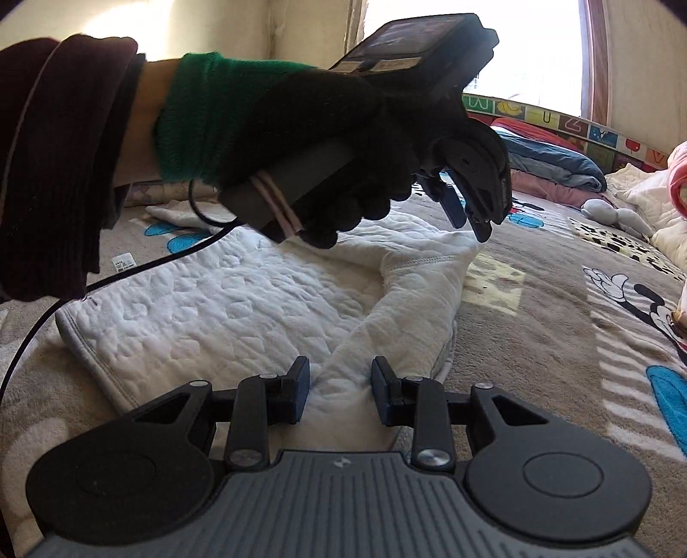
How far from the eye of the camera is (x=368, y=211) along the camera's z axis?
0.168m

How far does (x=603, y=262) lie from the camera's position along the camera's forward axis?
37.2 cm

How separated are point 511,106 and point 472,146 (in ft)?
5.115

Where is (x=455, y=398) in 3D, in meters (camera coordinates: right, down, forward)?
(0.035, 0.033, 0.087)

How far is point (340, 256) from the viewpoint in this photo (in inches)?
10.40

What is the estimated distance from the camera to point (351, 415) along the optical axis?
112mm

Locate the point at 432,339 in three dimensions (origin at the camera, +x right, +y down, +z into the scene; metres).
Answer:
(0.047, 0.026, 0.157)

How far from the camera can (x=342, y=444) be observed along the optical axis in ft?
0.342

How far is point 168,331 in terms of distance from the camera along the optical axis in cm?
17.9

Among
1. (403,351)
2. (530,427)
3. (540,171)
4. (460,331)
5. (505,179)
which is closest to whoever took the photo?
(530,427)

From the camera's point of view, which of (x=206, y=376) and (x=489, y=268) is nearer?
(x=206, y=376)

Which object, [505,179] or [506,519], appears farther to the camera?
[505,179]

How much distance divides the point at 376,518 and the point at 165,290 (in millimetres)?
227

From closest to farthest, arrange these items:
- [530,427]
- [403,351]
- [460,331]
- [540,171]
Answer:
[530,427], [403,351], [460,331], [540,171]

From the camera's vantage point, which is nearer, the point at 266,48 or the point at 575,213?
the point at 575,213

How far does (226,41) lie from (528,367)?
7.953 feet

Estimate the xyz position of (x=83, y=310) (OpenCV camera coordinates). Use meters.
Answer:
(-0.191, 0.016, 0.182)

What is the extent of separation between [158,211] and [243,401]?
428 mm

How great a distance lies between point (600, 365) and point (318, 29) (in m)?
2.343

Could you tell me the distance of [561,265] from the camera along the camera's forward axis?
33.7cm

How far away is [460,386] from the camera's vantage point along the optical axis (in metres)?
0.154

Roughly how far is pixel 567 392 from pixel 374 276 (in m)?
0.167

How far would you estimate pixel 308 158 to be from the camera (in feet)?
0.413
